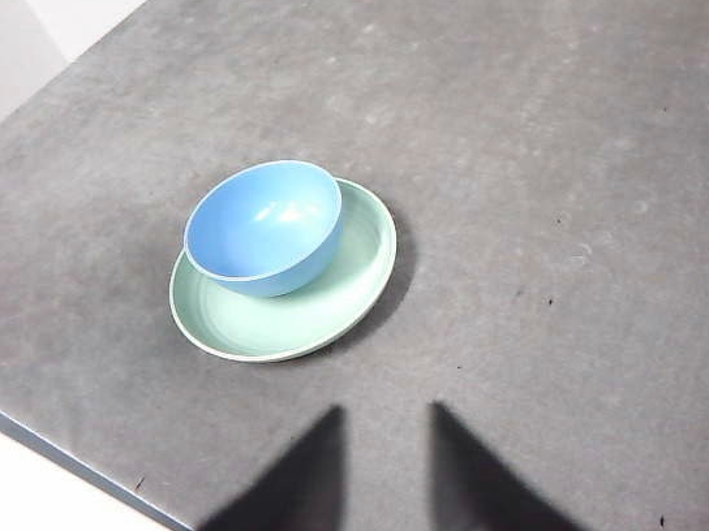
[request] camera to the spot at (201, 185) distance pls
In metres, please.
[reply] 0.63 metres
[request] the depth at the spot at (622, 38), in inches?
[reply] 24 inches
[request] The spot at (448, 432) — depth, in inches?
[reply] 4 inches
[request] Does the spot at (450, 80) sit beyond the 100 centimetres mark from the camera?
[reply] no
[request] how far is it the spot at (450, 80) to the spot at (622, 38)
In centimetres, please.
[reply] 18 centimetres
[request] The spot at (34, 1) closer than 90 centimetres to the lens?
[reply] no
